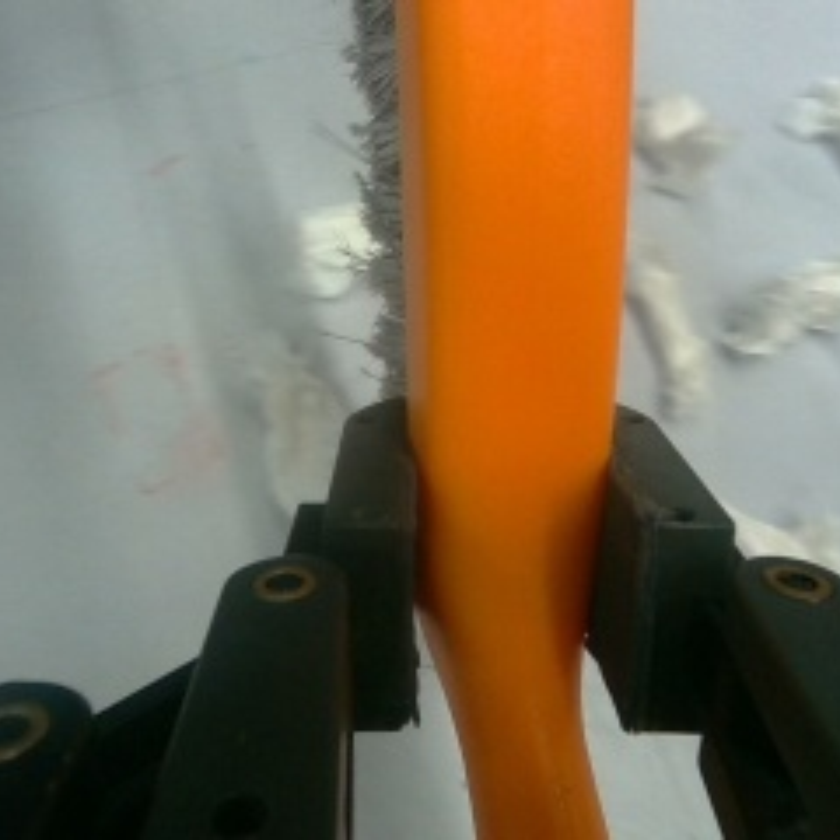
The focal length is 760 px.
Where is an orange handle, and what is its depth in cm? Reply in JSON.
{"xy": [516, 68], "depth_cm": 7.3}
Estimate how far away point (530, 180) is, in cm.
7.6
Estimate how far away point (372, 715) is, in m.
0.079
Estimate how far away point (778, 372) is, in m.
0.227
